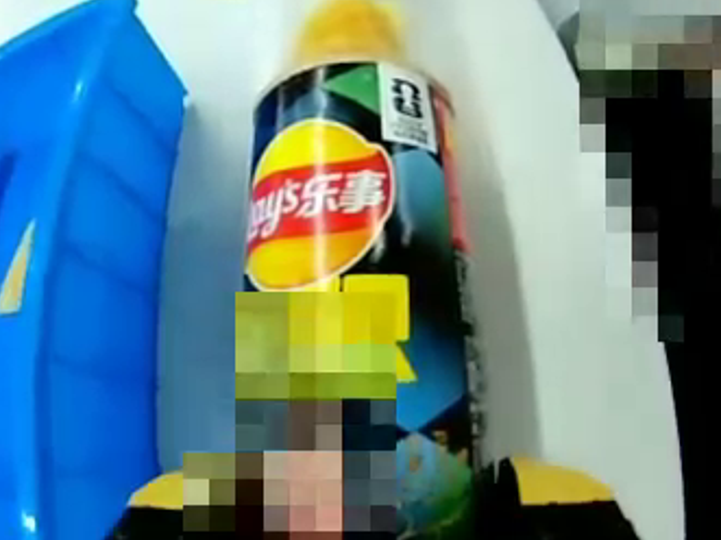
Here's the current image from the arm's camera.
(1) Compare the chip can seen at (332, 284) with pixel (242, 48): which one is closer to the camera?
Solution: the chip can seen at (332, 284)
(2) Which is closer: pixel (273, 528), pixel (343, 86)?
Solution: pixel (273, 528)
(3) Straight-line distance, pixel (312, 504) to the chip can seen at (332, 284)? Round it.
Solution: 2 inches
